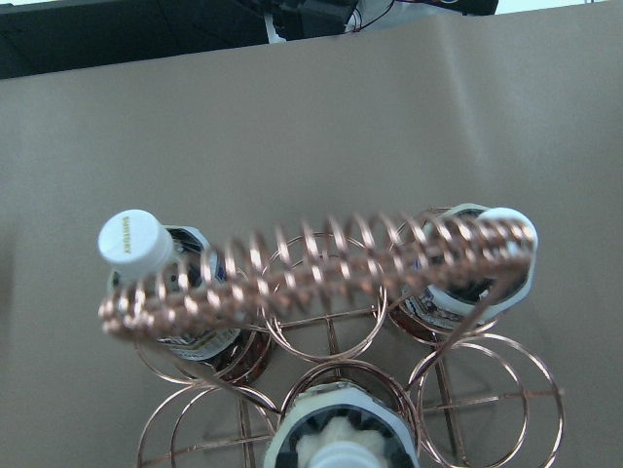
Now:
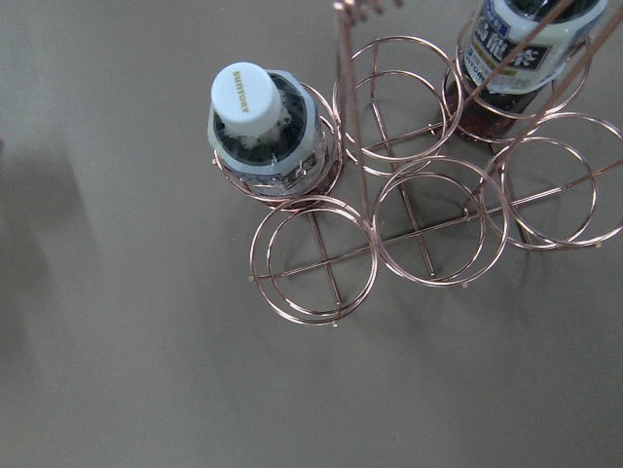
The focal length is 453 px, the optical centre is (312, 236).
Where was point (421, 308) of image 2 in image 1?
out of view
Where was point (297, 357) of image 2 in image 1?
out of view
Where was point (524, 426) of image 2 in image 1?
out of view
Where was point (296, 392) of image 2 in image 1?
out of view
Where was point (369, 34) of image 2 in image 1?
[331, 205]
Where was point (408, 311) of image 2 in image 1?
out of view
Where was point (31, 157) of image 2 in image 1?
out of view
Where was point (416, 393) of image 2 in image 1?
out of view
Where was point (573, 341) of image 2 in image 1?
out of view
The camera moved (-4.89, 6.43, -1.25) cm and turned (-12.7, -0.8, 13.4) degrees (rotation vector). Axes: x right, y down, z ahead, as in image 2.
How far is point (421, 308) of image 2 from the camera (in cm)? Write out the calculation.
Match in image 1: out of view, so can't triangulate
Estimated depth ≈ 41.0 cm
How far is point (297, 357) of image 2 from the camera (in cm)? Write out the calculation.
Match in image 1: out of view, so can't triangulate
Estimated depth ≈ 41.8 cm
